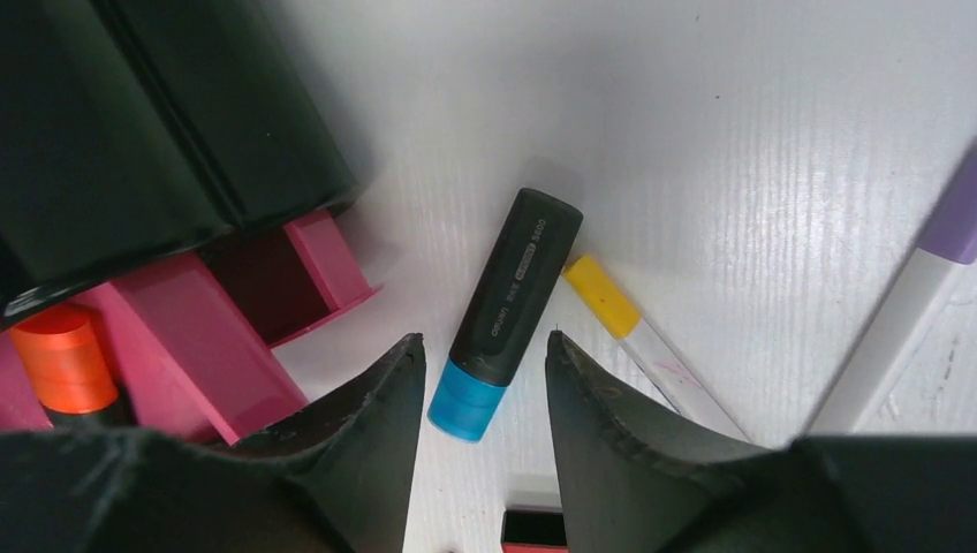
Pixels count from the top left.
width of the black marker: 2.6 cm
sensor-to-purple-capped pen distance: 13.5 cm
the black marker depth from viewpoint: 16.6 cm
